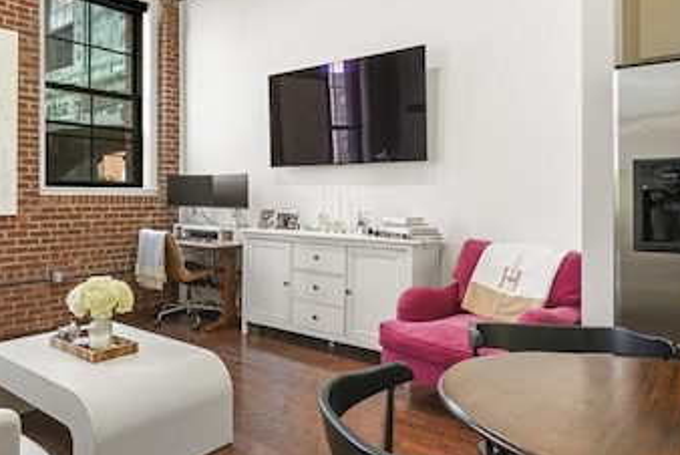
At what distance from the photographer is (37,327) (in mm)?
4371

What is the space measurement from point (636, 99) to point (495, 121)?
1117 millimetres

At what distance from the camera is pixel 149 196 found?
17.6 ft

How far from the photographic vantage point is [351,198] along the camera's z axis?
4.68m

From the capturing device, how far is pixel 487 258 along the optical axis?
381 centimetres

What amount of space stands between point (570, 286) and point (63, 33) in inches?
172

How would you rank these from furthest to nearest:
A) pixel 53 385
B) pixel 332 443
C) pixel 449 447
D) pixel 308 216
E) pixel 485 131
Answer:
pixel 308 216
pixel 485 131
pixel 449 447
pixel 53 385
pixel 332 443

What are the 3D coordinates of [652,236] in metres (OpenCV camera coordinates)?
(1.38, 0.03, 3.02)

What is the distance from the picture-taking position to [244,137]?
5277 millimetres

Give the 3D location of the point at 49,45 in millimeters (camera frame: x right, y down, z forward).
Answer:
(-2530, -1594, 4579)

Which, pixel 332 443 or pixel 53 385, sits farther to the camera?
pixel 53 385

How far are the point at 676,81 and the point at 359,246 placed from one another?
2000mm

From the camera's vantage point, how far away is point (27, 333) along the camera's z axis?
169 inches

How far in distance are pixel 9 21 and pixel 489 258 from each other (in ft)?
12.8

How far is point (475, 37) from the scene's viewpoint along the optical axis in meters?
4.11

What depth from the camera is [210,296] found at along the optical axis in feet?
17.8

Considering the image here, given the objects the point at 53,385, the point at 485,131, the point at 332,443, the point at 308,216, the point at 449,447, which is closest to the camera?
the point at 332,443

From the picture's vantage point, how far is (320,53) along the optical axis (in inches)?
188

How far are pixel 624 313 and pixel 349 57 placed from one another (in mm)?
2661

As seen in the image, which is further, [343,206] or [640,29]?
[343,206]

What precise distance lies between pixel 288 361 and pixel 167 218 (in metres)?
2.24

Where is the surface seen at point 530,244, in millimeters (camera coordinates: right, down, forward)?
(1124, 93, 3917)

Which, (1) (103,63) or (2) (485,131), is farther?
(1) (103,63)
